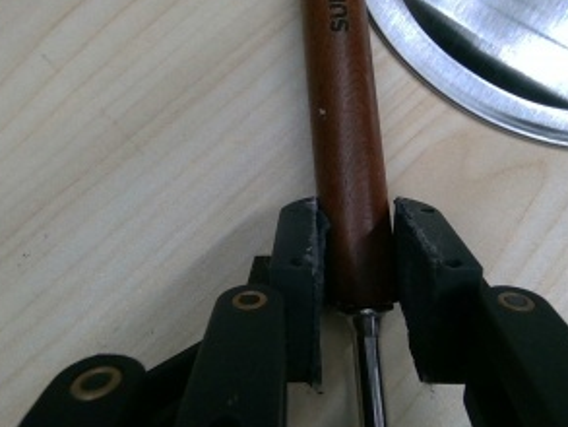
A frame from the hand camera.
Measured from the camera, point (435, 10) is 120 mm away.
The distance between the camera and point (324, 338) comes out to 103 mm.
Point (284, 47) lies at roughly 125 mm from the camera.
distance from point (157, 264) to point (320, 20) is roughly 76 mm
The camera sees point (344, 12) at a depth of 95 mm.
From where the picture was taken, point (320, 20) is about 96 mm away.
The distance of point (284, 47) from point (435, 10) is about 46 mm.
